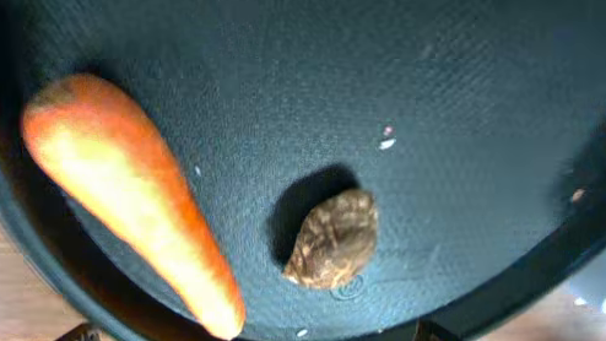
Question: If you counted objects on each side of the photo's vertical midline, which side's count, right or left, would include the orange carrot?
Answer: left

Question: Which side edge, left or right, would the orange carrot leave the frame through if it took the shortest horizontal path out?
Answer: left

